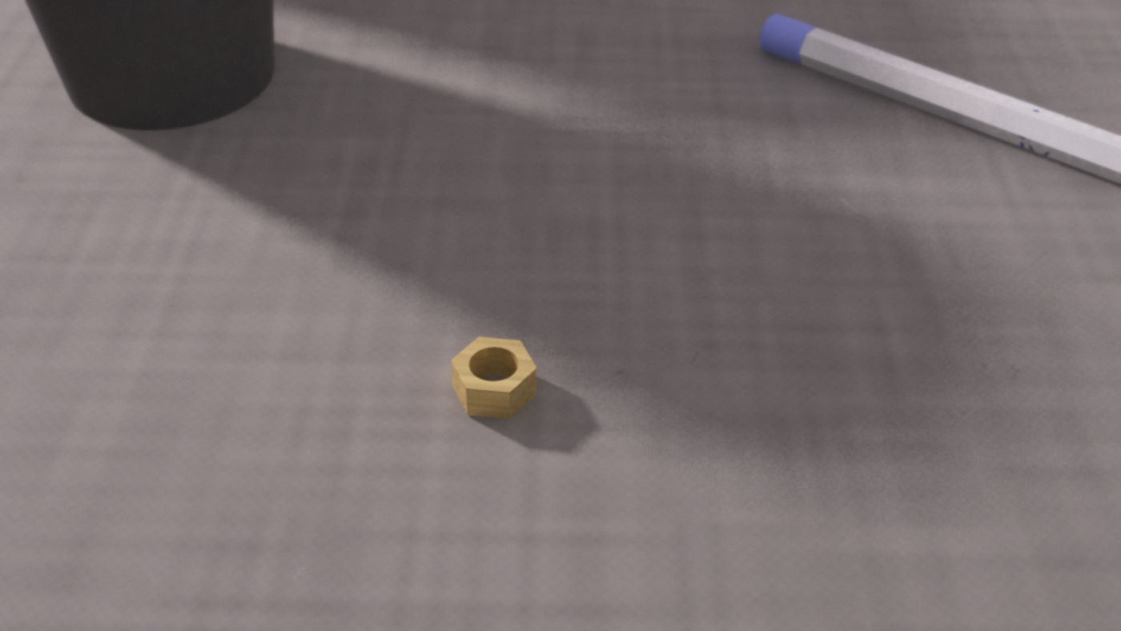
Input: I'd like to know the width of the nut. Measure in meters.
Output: 0.014 meters
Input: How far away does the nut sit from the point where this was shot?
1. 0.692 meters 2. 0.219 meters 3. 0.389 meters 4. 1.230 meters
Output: 2
